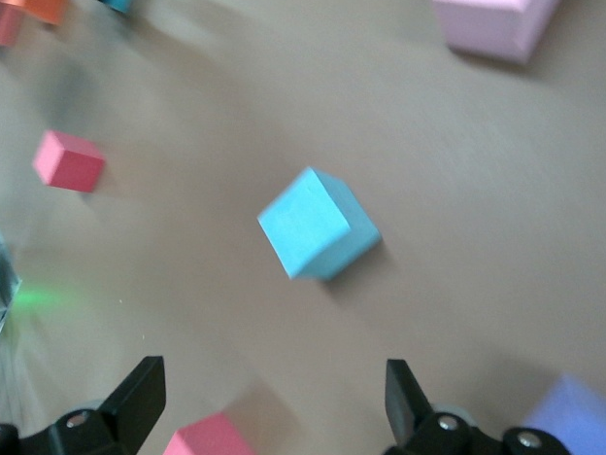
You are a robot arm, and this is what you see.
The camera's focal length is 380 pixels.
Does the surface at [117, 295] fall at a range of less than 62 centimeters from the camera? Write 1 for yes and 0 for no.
1
